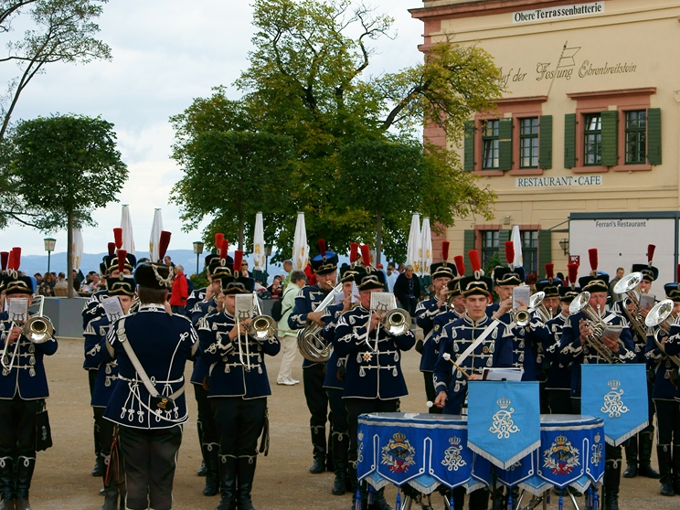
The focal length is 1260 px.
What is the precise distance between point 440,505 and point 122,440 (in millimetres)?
3345

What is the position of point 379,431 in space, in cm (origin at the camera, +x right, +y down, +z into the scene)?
(28, 124, 893)

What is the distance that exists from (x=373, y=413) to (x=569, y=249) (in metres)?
22.4

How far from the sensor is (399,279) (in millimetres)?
29790

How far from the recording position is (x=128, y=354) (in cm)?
861

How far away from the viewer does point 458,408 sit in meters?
9.64

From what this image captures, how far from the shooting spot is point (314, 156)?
126 feet

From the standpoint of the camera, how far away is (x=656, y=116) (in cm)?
3880

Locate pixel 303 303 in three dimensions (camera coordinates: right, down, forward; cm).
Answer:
(-36, 49, 1266)

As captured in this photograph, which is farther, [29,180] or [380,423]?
[29,180]

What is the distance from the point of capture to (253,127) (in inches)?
1546

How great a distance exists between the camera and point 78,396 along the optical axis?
61.1ft

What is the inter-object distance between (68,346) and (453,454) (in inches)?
784

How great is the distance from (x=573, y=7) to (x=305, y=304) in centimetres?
3025

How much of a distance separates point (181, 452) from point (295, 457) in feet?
4.39

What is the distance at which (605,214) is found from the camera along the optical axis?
30.6 m

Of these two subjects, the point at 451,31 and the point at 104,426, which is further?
the point at 451,31

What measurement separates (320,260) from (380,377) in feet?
7.89

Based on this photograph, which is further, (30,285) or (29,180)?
(29,180)

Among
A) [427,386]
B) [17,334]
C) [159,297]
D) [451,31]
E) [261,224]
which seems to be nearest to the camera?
[159,297]

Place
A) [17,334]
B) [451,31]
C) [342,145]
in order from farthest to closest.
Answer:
[451,31] → [342,145] → [17,334]

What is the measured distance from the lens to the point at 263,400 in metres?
10.7

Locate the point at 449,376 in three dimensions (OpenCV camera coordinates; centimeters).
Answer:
(84, 93, 972)
